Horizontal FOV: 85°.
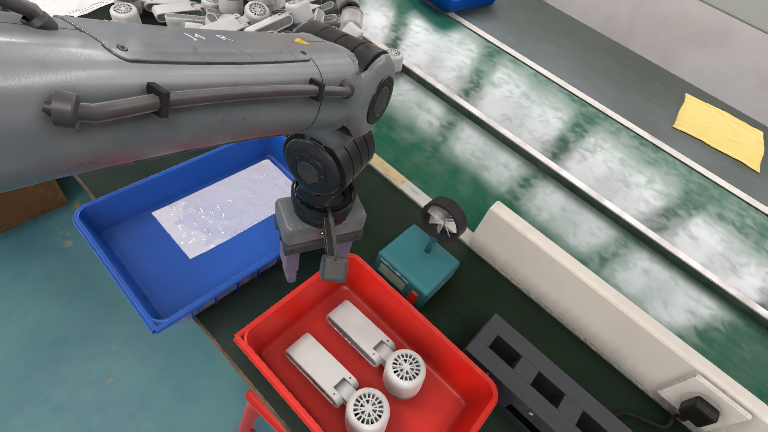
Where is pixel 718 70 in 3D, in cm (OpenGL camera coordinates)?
(210.9, 91.7, -264.3)

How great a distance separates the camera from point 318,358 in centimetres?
59.4

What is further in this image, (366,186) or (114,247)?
(366,186)

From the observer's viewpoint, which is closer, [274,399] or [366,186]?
[274,399]

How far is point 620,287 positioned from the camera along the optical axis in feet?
2.749

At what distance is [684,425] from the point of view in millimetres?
681

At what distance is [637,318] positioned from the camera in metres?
0.649

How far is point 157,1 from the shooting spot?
1050 millimetres

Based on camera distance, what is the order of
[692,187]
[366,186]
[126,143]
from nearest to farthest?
[126,143] → [366,186] → [692,187]

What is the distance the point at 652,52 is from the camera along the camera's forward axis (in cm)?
282.9

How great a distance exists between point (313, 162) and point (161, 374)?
3.885ft

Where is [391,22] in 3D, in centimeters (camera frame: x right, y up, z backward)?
(2.3, 60.4, -130.8)

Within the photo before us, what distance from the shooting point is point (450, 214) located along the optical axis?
24.62 inches

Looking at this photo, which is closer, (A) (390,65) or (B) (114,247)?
(A) (390,65)

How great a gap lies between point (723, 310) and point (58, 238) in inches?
75.04

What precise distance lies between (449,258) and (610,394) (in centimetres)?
34.1

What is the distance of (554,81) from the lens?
4.220ft

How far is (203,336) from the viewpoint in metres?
1.339

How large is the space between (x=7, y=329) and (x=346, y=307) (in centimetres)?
121.8

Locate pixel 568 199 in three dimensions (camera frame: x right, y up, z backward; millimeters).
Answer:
(426, 38, -969)

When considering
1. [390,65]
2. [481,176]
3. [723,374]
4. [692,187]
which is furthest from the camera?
[692,187]

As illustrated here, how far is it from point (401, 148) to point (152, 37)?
78.4 centimetres

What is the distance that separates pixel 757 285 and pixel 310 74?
3.666 feet
